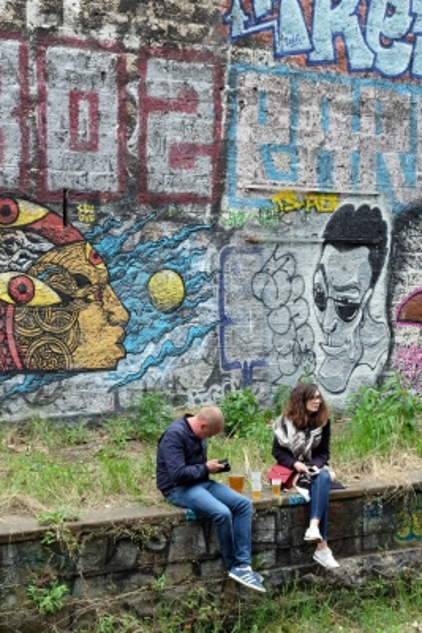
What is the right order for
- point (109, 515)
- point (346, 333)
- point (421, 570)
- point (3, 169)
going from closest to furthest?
point (109, 515) → point (421, 570) → point (3, 169) → point (346, 333)

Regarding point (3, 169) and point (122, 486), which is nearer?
point (122, 486)

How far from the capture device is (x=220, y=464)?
6.96 metres

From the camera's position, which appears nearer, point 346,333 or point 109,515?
point 109,515

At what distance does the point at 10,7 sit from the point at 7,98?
0.82m

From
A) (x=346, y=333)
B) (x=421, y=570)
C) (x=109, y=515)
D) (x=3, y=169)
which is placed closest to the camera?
(x=109, y=515)

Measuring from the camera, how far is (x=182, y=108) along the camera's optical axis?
34.7 ft

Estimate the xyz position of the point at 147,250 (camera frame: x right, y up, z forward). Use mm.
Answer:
(-614, 644, 10443)

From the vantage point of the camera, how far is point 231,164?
1083cm

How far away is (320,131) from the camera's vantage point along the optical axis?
11336 millimetres

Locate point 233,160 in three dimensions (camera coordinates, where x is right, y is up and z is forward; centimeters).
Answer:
(22, 157, 1083)

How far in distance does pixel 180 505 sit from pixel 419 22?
281 inches

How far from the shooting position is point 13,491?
7.09 meters

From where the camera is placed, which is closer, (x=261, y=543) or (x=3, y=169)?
(x=261, y=543)

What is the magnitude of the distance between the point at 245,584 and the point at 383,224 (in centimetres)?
573

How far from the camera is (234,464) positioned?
861 cm

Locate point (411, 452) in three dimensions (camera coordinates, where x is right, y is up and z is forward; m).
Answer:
(1.69, -1.15, 9.14)

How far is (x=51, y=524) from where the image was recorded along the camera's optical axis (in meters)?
6.51

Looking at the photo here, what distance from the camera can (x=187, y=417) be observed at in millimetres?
7203

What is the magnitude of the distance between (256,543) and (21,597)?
1742 millimetres

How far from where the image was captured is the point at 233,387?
1088 centimetres

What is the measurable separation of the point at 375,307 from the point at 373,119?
202cm

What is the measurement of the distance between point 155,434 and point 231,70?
3.73 metres
